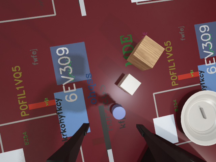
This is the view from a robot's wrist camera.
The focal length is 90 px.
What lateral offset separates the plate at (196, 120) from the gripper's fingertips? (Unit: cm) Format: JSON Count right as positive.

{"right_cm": 23.1}

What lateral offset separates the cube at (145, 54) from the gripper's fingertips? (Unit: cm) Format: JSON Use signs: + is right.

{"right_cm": 7.2}

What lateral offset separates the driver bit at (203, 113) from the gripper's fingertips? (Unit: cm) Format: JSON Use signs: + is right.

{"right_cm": 24.7}

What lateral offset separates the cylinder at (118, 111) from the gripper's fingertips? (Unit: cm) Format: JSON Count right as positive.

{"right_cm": 1.8}

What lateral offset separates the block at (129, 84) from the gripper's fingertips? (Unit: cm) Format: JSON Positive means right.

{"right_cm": 4.1}

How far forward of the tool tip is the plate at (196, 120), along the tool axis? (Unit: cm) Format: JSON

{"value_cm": 10.9}

